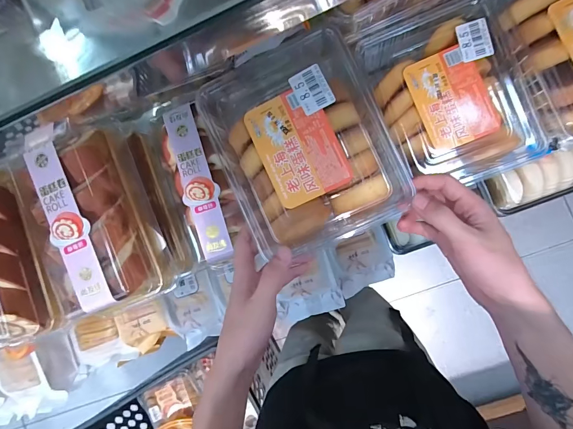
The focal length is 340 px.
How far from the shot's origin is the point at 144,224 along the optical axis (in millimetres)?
385

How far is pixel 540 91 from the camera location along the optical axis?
1.136ft

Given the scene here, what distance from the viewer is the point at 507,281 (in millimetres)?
263

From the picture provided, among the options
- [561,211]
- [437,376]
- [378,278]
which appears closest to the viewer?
[437,376]

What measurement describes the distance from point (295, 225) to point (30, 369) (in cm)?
65.0

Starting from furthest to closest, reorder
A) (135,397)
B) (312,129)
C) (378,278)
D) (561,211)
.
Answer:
(561,211), (135,397), (378,278), (312,129)

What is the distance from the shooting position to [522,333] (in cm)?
27.8

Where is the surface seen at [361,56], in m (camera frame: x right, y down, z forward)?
(0.081, -0.172, 0.365)

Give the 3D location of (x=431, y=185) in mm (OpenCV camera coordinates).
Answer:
(133, -27, 308)

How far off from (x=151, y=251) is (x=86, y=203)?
3.25 inches

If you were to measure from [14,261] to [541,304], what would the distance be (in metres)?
0.513

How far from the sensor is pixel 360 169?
0.301 m

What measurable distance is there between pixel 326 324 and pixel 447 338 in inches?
19.65

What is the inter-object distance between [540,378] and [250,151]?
1.048ft

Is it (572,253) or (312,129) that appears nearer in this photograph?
(312,129)

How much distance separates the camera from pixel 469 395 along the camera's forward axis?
1173mm

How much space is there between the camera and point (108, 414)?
3.024 feet

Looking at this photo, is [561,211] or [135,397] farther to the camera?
[561,211]

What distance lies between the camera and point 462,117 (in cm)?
35.2

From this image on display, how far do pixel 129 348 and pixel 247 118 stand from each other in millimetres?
613

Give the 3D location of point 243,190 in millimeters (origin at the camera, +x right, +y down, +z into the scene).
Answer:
(-41, -24, 326)

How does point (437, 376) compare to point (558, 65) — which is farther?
point (437, 376)

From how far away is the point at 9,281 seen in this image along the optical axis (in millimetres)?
361
